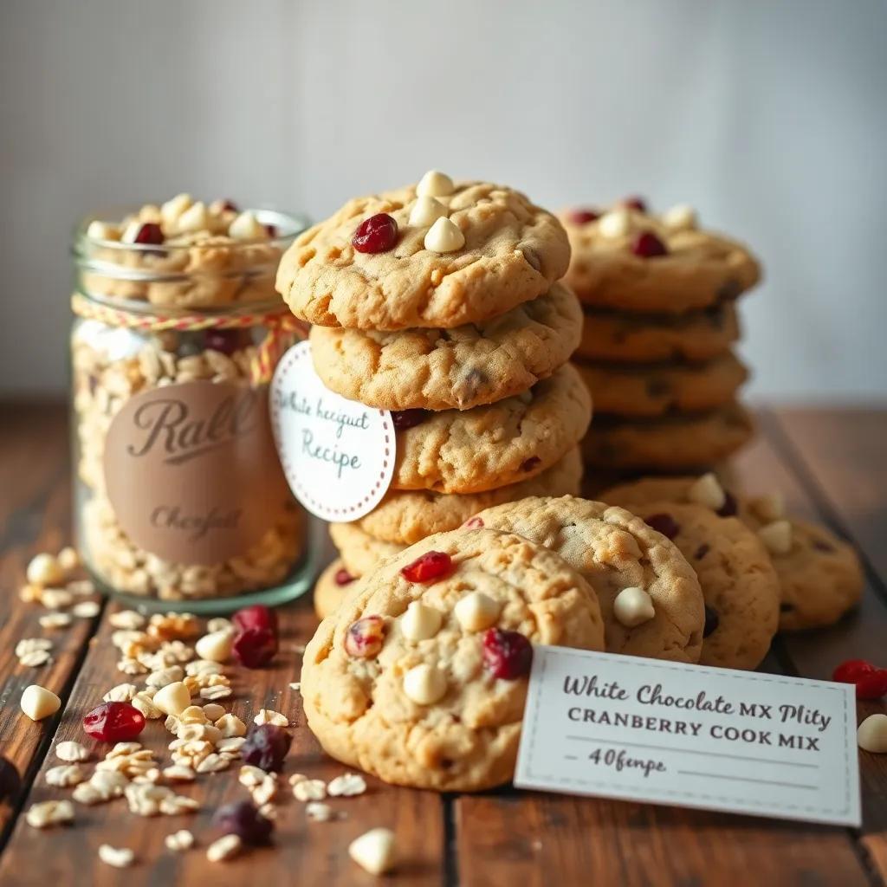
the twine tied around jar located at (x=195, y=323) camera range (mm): 595
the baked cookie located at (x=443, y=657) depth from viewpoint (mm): 505
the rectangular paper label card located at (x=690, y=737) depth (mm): 501
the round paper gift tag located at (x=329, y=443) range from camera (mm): 588
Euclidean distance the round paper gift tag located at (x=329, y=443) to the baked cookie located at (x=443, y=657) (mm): 107
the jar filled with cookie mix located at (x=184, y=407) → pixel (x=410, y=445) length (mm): 81
